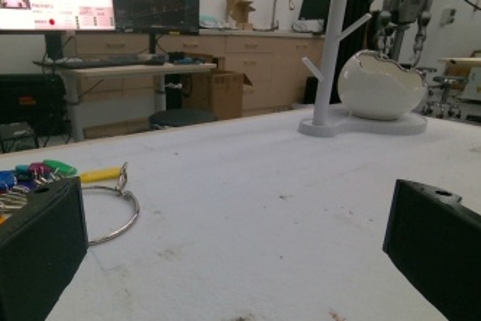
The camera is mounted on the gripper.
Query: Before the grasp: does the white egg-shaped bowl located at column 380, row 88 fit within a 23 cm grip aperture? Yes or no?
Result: Yes
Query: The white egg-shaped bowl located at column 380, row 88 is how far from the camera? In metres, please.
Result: 0.49
